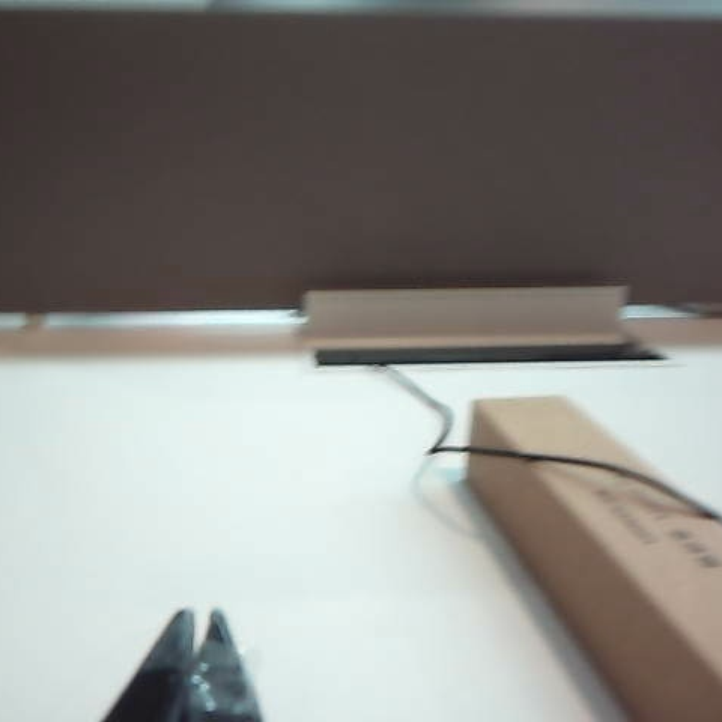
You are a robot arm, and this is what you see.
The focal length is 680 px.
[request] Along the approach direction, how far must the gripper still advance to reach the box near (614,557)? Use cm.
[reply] 16.8 centimeters
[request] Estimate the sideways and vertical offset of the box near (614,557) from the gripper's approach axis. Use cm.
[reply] Right 16.6 centimeters; down 15.0 centimeters
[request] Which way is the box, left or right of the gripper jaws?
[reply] Right
